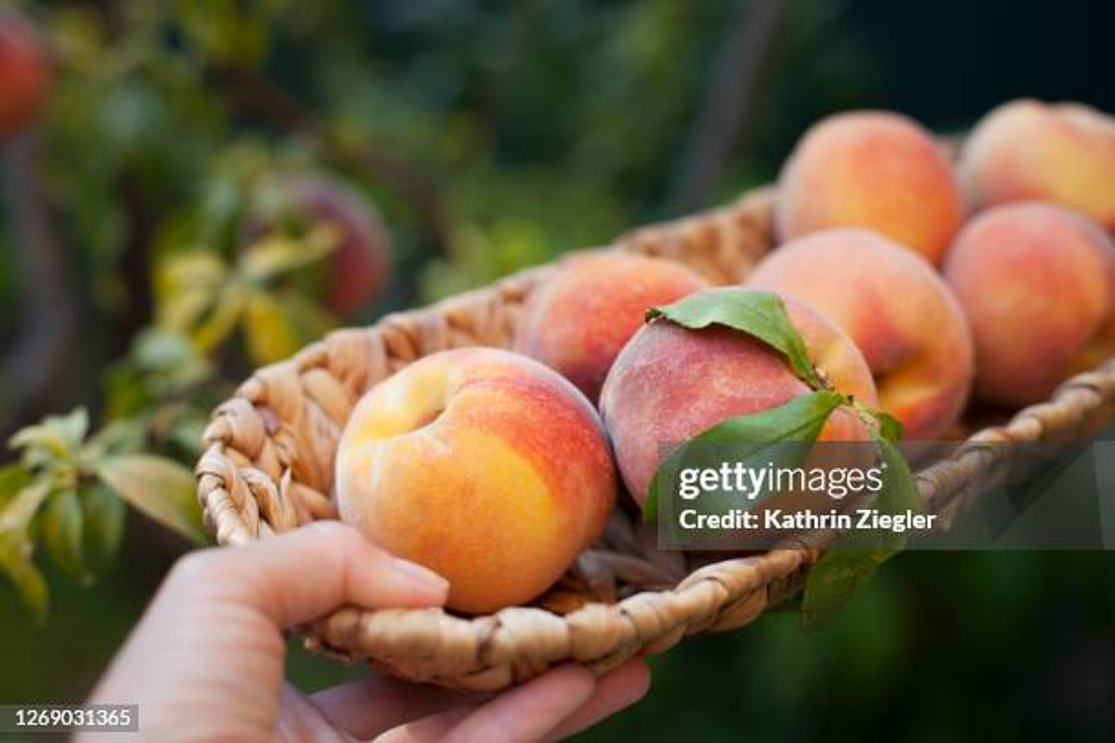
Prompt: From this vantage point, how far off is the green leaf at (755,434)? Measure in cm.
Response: Approx. 49.3cm.

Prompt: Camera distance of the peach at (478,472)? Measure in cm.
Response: Approx. 49.4cm.

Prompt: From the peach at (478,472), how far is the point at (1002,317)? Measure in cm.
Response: Approx. 23.1cm.

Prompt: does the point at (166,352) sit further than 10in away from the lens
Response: Yes.

